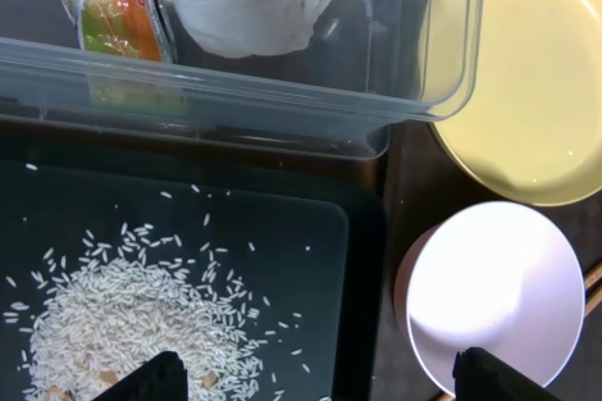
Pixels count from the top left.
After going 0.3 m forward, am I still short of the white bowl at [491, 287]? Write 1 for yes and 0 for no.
0
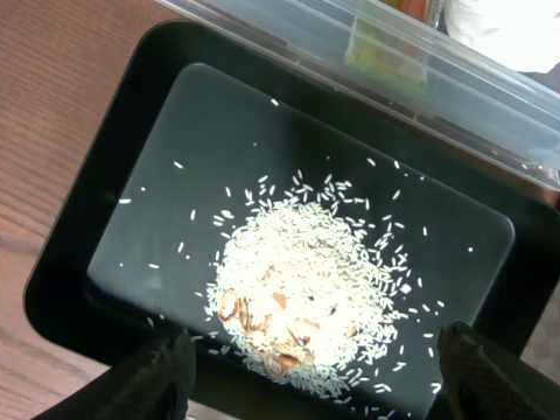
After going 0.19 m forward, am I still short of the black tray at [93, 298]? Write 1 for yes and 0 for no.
0
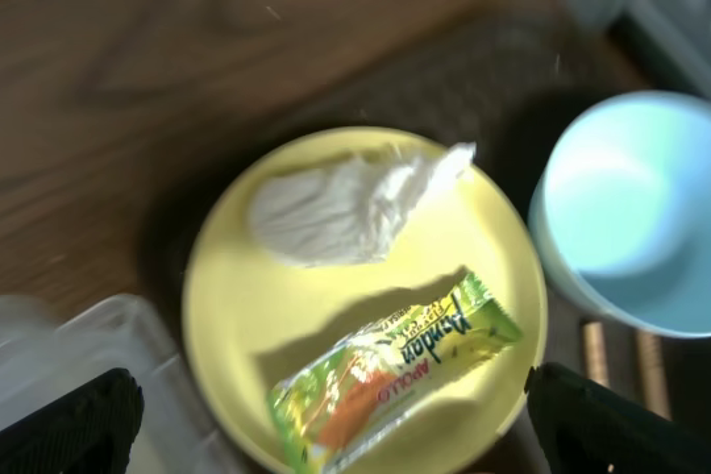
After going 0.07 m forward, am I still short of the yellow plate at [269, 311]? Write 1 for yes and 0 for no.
1
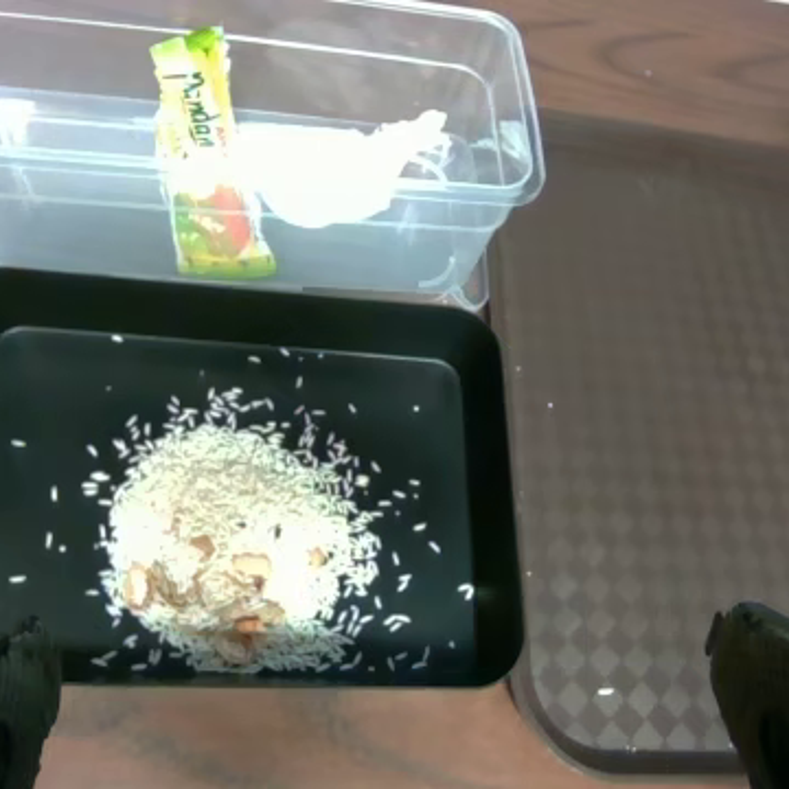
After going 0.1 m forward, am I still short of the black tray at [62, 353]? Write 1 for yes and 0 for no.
1
